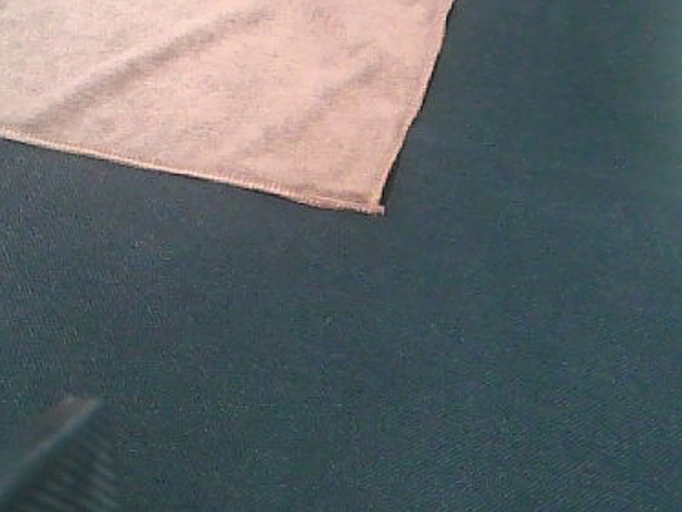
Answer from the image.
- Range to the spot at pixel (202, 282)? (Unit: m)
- 0.433 m
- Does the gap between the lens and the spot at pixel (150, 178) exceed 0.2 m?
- yes
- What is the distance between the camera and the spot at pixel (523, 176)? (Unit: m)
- 0.474 m
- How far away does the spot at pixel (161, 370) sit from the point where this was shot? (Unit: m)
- 0.405 m
